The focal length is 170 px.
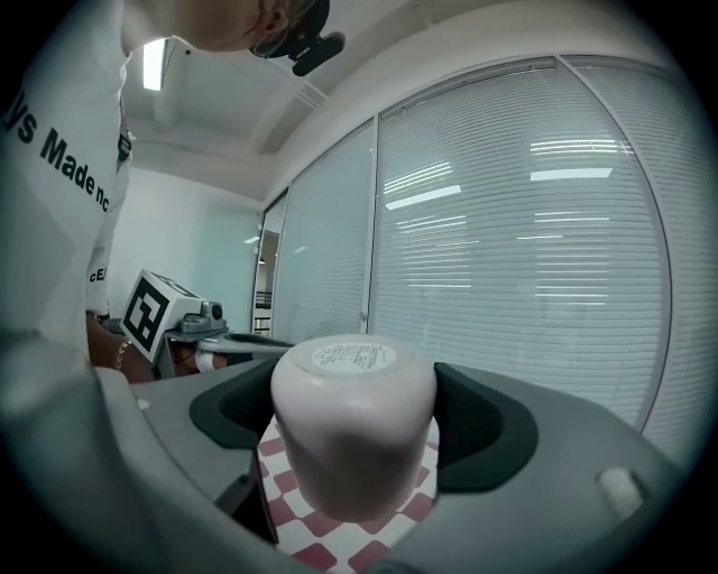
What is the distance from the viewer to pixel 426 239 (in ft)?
2.139

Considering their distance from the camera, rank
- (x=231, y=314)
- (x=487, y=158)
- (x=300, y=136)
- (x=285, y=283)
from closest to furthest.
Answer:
(x=487, y=158), (x=285, y=283), (x=300, y=136), (x=231, y=314)

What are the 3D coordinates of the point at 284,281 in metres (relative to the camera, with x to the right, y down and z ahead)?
(-0.708, -0.021, 1.562)

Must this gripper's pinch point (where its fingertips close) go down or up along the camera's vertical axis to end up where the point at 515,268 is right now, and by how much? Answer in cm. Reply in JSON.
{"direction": "up", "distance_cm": 10.3}

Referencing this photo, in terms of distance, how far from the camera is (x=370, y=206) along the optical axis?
0.863 m

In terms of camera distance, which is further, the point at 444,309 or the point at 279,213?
the point at 279,213

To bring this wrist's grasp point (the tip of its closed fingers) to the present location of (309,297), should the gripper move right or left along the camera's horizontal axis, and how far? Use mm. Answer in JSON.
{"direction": "left", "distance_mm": 348}

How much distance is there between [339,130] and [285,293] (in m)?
1.599

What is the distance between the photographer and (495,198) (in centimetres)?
47.9

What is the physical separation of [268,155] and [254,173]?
54.5 centimetres

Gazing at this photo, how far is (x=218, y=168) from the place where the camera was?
6.725 ft

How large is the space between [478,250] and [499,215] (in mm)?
150

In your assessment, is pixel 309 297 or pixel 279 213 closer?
pixel 309 297

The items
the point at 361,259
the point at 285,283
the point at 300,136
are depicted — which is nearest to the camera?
the point at 361,259

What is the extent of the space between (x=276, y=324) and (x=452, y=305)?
162.0 cm

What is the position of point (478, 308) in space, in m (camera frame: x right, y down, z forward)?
(0.406, 0.084, 0.502)

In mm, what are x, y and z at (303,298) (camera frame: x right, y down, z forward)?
(-416, 112, 1262)

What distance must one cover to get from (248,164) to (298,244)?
8.387ft

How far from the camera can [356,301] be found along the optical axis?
87.0cm

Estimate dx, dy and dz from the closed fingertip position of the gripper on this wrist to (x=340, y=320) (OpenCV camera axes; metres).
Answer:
(-0.092, 0.150, 0.835)

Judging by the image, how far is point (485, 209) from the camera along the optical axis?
1.652ft

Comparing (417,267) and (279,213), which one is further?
(279,213)

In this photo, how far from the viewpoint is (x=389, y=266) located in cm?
75.8

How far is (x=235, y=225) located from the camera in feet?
7.502

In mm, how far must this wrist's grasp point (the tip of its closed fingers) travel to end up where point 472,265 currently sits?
599

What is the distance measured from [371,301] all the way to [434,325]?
31.3 centimetres

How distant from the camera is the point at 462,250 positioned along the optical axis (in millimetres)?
555
